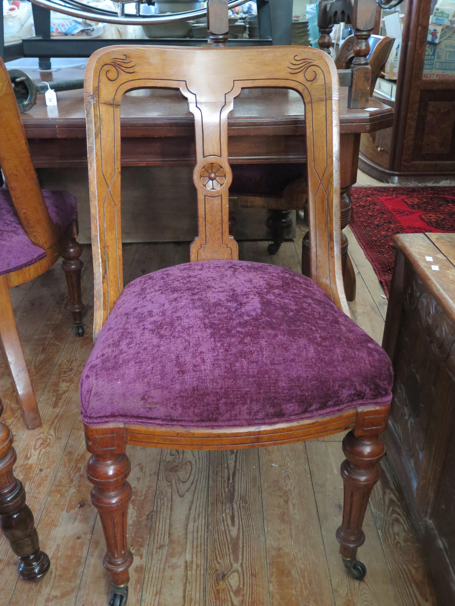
<question>Estimate how far from the lens the purple velvet seat cushion near (228, 351) is.</question>
<answer>Approximately 4ft.</answer>
<question>Given point (261, 144) and the turned front leg near (357, 494), return the one farther from the camera.</question>
<answer>It's point (261, 144).</answer>
<question>What distance separates point (282, 303) from the camera?</question>
<answer>Approximately 4ft.</answer>
<question>Tell me the distance from the viewpoint to point (316, 104).</question>
<answer>I'd say 5ft.</answer>
<question>Need depth of point (160, 430) from the camera.</question>
<answer>Roughly 4ft.</answer>
<question>Estimate the distance that separates the purple velvet seat cushion near (228, 351) and the turned front leg near (357, 494).</question>
<answer>Estimated: 1ft.</answer>
